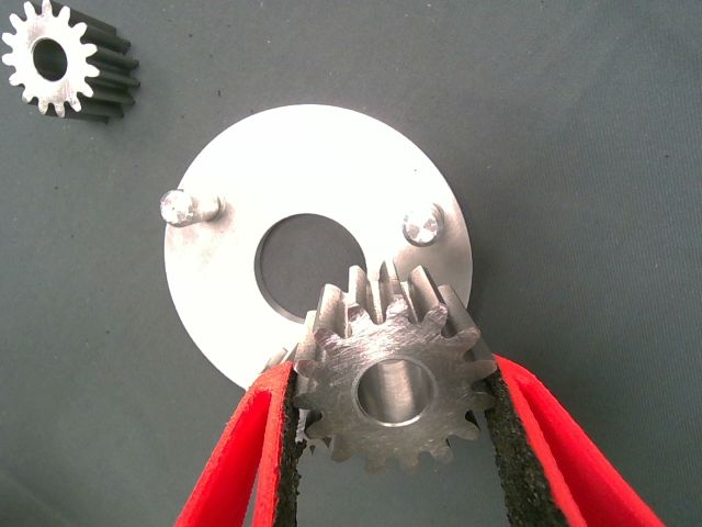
From where the camera sits, does the gear seen at (388, 390) lie nearer than the disc seen at (318, 186)? (yes/no)
Answer: Yes
From the camera's point of view, is the point at (471, 119) or the point at (110, 148) farther away?
Answer: The point at (110, 148)
I'd like the distance from the camera to the bare pin seen at (421, 224).
Answer: 14.9 centimeters
